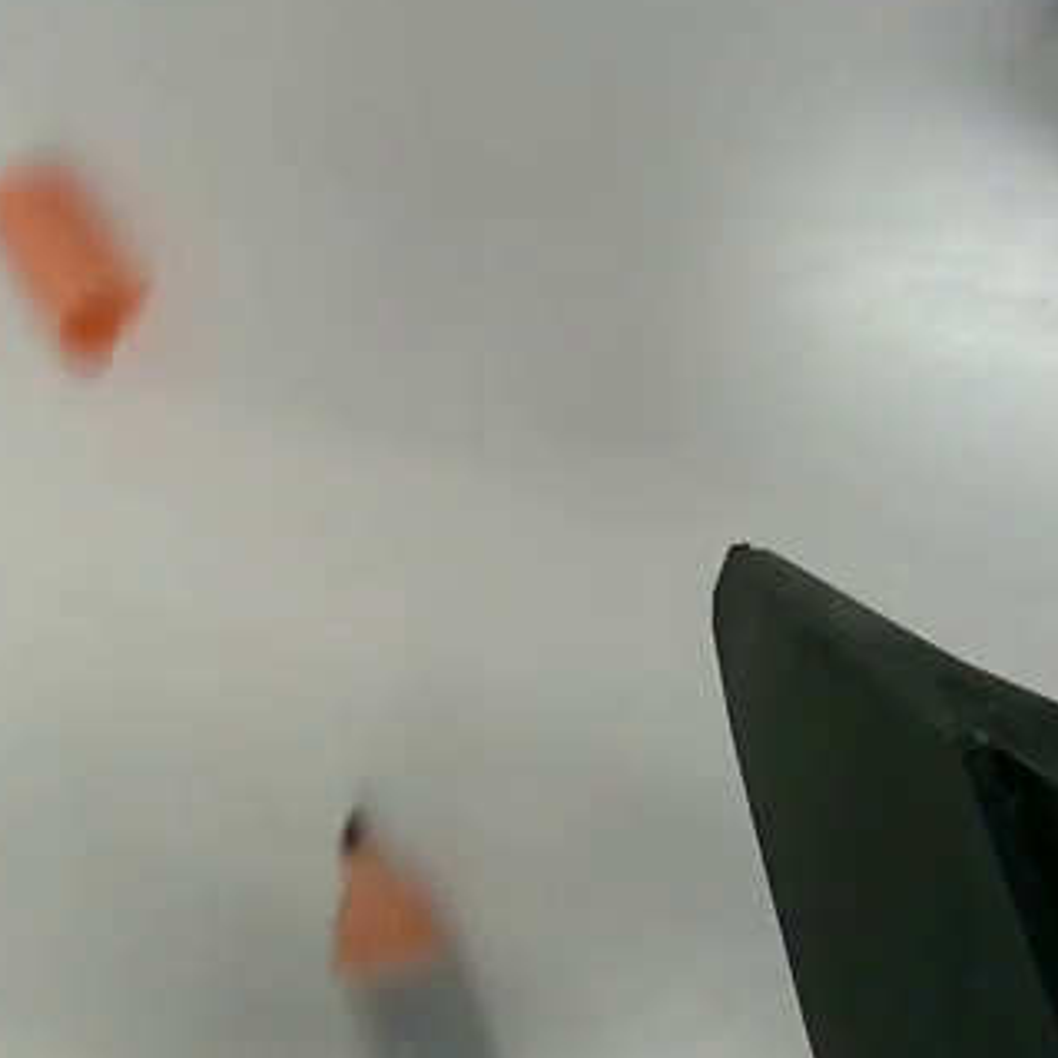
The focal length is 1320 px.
The small orange plastic cap near (58,240) is approximately 0.025 metres in width.
The object referred to as the small orange plastic cap near (58,240) is roughly 0.048 metres long.
